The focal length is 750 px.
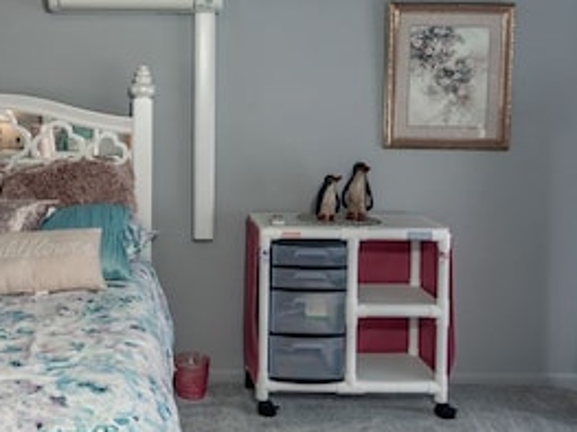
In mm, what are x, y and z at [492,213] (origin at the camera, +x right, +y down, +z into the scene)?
(928, -30, 3802)

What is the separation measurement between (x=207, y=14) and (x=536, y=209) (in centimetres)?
179

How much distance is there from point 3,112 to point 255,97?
1.19 meters

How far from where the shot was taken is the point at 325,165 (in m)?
3.65

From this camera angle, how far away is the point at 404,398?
11.7ft

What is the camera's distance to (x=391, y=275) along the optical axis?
379cm

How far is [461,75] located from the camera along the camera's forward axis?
12.0 ft

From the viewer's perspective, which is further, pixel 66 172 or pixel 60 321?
pixel 66 172

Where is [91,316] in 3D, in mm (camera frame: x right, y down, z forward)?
(-578, 295, 2166)

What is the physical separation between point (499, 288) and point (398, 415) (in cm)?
85

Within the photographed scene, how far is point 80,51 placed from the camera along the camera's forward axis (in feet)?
11.1

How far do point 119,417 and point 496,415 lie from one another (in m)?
2.31

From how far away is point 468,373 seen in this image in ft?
12.7

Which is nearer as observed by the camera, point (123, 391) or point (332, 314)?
point (123, 391)

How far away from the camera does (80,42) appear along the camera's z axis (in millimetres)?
3364

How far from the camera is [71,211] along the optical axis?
2.78m

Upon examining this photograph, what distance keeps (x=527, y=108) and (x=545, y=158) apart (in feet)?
0.82

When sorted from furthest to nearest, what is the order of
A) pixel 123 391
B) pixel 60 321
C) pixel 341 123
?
pixel 341 123 > pixel 60 321 > pixel 123 391

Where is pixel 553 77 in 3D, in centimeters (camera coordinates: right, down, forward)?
(121, -66, 374)

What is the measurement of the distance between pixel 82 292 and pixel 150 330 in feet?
1.24

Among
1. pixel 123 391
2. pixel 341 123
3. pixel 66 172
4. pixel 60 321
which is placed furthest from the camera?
pixel 341 123

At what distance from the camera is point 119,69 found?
3412 millimetres
